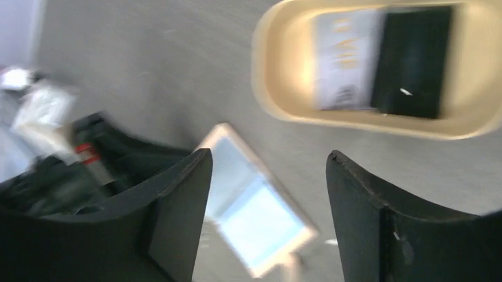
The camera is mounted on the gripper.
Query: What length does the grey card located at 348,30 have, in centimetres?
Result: I'd put the grey card located at 348,30 at 9 centimetres.
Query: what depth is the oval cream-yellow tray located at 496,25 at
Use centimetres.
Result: 21 centimetres or so.
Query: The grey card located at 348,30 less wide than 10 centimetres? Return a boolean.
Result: True
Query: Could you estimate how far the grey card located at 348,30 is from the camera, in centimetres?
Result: 26 centimetres, roughly.
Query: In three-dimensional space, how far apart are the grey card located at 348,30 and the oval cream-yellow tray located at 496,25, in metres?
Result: It comes to 0.11 metres.
